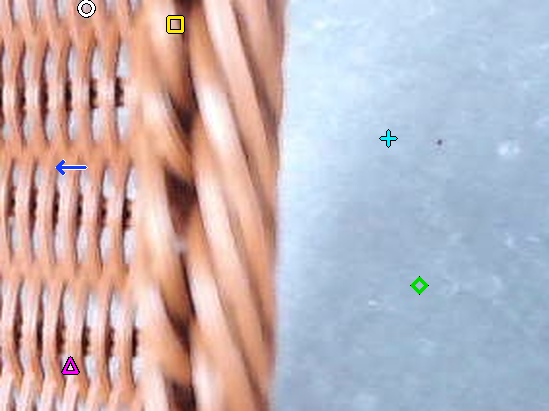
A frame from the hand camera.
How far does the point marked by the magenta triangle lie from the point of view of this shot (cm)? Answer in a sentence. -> The distance between the lens and the point marked by the magenta triangle is 17.0 centimetres.
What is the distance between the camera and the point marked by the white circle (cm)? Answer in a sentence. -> In this image, the depth of the point marked by the white circle is roughly 17.4 centimetres.
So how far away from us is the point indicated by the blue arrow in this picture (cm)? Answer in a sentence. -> The point indicated by the blue arrow appears at a camera distance of 17.4 centimetres.
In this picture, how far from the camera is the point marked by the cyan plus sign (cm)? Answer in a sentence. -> Along the camera's viewing axis, the point marked by the cyan plus sign is 55.6 centimetres out.
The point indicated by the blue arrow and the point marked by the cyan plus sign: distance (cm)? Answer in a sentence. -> The point indicated by the blue arrow and the point marked by the cyan plus sign sit about 40.0 centimetres from each other.
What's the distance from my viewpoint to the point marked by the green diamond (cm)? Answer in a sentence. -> Looking through the camera, the point marked by the green diamond is about 50.4 centimetres away.
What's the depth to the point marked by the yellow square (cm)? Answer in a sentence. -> The point marked by the yellow square appears at a camera distance of 9.2 centimetres.
